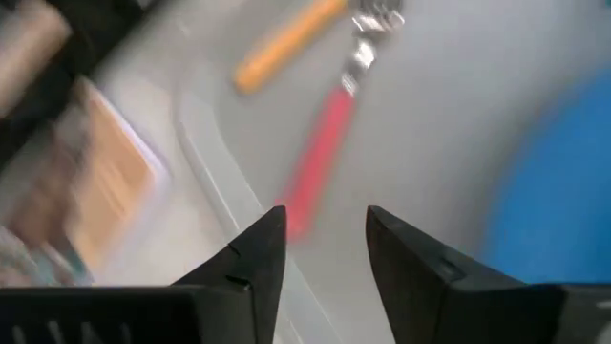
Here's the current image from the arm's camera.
Query: What lateral offset separates the orange-handled spoon at x=282, y=43 from the gripper's fingertips?
Result: Left by 0.026 m.
Query: How far must the end effector move forward until its tips are level with the orange-handled spoon at x=282, y=43?
Result: 0.143 m.
Query: I'm the arm. In my wrist camera, how far is the orange-handled spoon at x=282, y=43 above or below where I'm pointing?
Result: Up by 0.062 m.
Query: how much distance between gripper fingers and the pink-handled fork at x=320, y=157
Result: 0.095 m.
